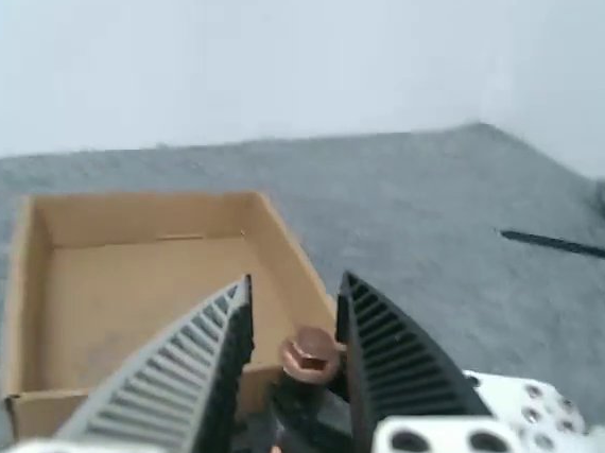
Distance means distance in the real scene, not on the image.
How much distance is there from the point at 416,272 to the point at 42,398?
0.254 metres

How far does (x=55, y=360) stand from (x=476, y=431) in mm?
246

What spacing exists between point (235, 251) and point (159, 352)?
0.256 metres

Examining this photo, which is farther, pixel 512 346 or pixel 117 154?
pixel 117 154

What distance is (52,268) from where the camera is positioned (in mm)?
310

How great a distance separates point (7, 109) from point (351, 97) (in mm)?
331

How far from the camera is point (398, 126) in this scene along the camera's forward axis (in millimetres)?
595

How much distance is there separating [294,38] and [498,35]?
0.918ft

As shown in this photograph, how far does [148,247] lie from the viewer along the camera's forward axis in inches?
13.41

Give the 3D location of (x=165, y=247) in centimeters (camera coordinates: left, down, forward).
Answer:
(9.8, 1.5, 34.4)

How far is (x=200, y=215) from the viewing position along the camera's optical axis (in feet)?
1.137

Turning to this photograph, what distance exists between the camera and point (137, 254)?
0.334m

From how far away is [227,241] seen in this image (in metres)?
0.361

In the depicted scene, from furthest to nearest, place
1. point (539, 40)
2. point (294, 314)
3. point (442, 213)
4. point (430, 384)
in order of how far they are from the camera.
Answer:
1. point (539, 40)
2. point (442, 213)
3. point (294, 314)
4. point (430, 384)

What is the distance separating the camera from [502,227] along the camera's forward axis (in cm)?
43.3

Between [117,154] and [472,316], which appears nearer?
[472,316]

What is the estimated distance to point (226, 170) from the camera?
0.445 metres

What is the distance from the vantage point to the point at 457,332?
1.019 feet

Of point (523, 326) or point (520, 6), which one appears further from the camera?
point (520, 6)

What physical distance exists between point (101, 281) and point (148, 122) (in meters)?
0.190

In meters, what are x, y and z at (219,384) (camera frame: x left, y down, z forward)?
(0.016, 0.031, 0.094)

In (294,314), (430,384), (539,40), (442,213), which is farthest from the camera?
(539,40)

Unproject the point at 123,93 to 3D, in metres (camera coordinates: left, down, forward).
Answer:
(0.155, -0.115, 0.419)
